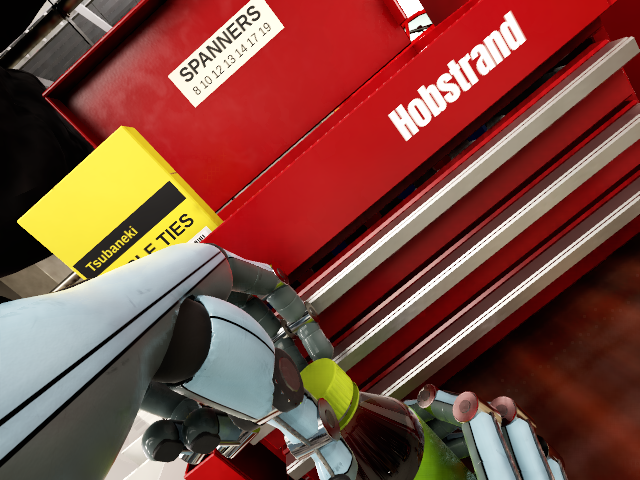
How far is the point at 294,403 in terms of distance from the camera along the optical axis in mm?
126

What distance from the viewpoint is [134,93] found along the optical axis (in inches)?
18.15

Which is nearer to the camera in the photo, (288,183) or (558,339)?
(288,183)

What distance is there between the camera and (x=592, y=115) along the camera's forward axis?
0.254m

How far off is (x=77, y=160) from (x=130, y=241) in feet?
1.150

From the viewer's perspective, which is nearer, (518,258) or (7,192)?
(518,258)

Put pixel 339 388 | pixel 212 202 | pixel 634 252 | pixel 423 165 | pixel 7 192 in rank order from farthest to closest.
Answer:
pixel 212 202 → pixel 7 192 → pixel 634 252 → pixel 423 165 → pixel 339 388

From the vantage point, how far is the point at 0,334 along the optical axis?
56 mm

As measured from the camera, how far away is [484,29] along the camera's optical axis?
0.230m

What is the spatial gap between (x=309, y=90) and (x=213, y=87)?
130 mm

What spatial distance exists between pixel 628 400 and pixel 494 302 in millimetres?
93

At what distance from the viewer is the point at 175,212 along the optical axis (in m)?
0.248

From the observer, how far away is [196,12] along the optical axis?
0.447 m

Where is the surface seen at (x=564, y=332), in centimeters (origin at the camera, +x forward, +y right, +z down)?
(28.0, 19.7, 7.4)

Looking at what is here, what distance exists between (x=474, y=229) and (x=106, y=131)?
0.473 metres

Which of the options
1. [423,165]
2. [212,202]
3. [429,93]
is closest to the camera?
[429,93]

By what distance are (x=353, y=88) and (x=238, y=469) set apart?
471 mm

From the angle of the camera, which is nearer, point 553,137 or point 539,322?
point 553,137

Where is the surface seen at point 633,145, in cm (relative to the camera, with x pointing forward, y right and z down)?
(26.4, 23.8, -7.2)

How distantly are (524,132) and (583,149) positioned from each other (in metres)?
0.061

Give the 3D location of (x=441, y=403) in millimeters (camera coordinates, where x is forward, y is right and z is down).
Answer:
(201, 70, 94)

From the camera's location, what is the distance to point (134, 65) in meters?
0.453

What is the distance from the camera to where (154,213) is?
0.808 ft
